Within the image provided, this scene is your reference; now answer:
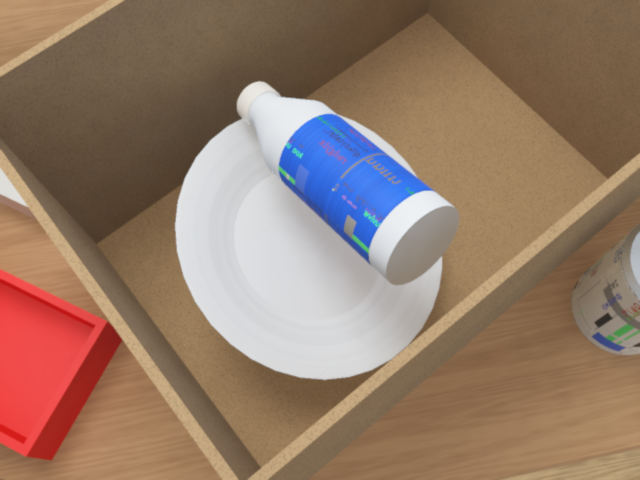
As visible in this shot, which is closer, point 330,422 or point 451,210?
point 330,422

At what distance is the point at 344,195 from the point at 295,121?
2.60 inches

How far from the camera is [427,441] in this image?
0.51 m

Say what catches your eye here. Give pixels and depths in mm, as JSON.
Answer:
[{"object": "bottle", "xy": [351, 184], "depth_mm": 395}]

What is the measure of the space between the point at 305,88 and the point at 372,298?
0.21 metres

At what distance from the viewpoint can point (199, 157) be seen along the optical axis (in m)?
0.47

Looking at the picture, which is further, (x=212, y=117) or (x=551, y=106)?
(x=551, y=106)

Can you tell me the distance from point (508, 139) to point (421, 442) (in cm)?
26.9

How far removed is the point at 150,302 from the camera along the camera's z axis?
54.7cm

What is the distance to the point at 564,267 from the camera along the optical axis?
0.55 meters

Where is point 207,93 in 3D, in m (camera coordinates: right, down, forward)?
(-0.084, -0.109, 0.508)

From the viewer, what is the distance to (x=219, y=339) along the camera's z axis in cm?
53.5

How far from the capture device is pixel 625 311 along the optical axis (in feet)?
1.50

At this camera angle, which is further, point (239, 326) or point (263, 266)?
point (263, 266)

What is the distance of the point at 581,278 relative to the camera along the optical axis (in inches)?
20.99

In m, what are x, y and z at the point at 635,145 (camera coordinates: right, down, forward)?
(0.243, -0.073, 0.525)

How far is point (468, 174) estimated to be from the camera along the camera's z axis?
22.94 inches

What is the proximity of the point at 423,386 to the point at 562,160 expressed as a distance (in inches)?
9.09
